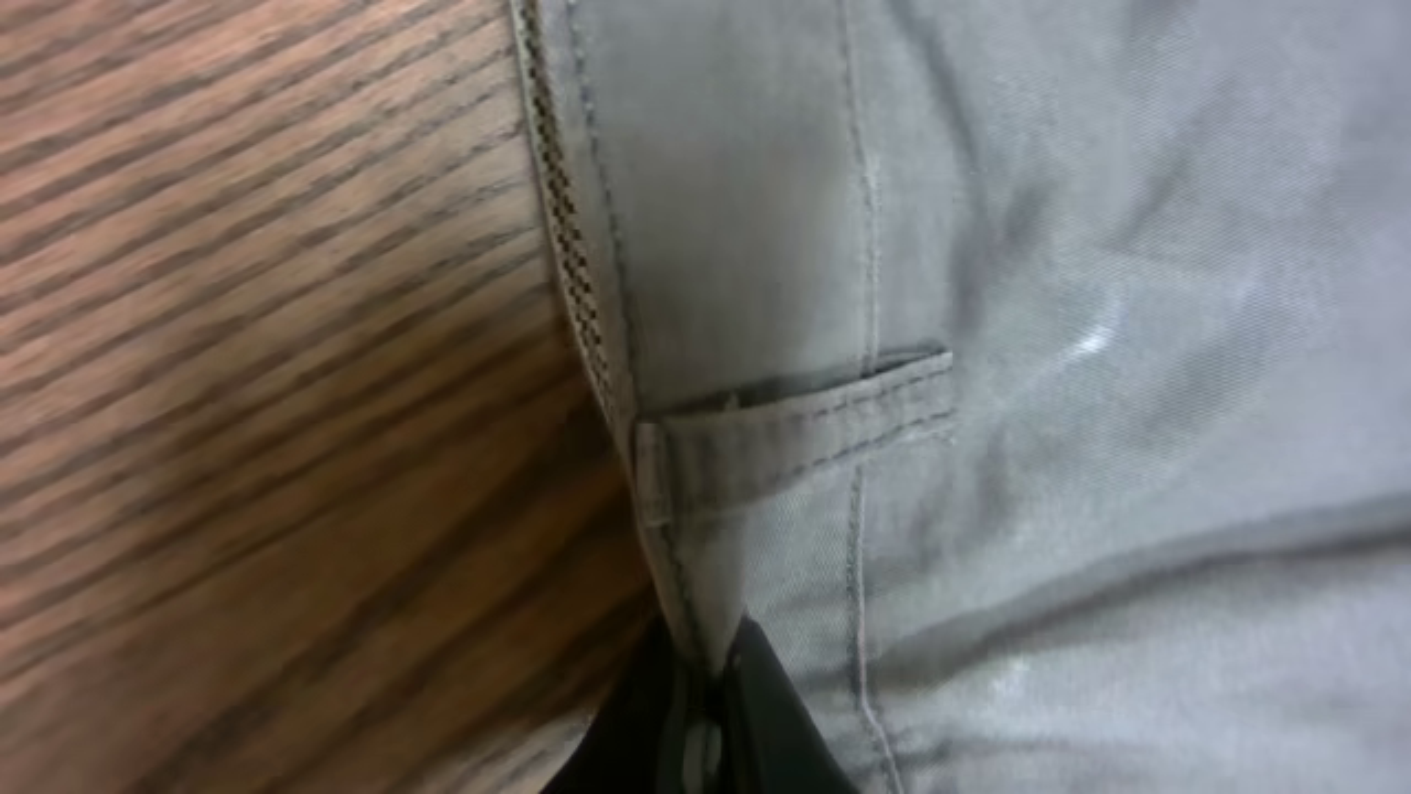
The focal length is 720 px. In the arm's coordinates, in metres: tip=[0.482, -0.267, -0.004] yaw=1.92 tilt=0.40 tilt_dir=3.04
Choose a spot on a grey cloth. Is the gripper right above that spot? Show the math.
Grey cloth: at (982, 239)
Where the gripper would land: (695, 636)
Error right in the picture ≈ 0.039 m
Error up in the picture ≈ 0.056 m
Picture right, in the arm's axes = (cos(yaw), sin(yaw)) = (cos(1.92), sin(1.92)) = (-0.342, 0.940)
Picture up, in the arm's axes = (-sin(yaw), cos(yaw)) = (-0.940, -0.342)
Move = error right × picture right + error up × picture up = 0.039 × (-0.342, 0.940) + 0.056 × (-0.940, -0.342) = (-0.066, 0.018) m
Goal = tip + move = (0.482, -0.267) + (-0.066, 0.018) = (0.416, -0.249) m
Distance to move = √((-0.066)² + 0.018²) = 0.068 m
Lined up (within 0.02 m)? 0.068 ≥ 0.02, so no
